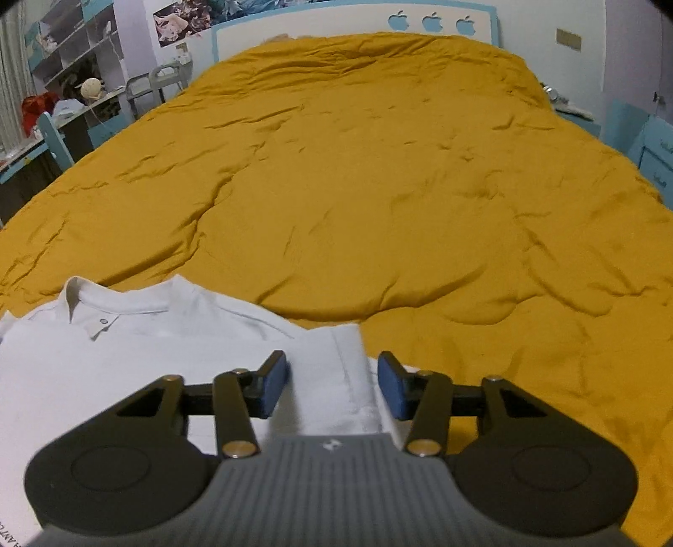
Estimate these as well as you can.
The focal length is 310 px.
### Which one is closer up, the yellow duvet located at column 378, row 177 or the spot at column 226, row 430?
The spot at column 226, row 430

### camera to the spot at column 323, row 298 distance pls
About 24.4cm

